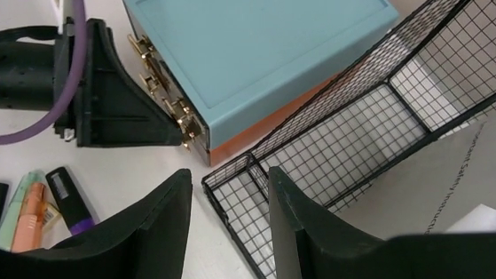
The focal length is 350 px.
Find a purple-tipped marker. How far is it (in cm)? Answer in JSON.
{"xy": [74, 210], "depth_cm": 39.2}
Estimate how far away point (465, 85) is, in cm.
47.9
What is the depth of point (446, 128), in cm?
43.7
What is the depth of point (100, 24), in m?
0.26
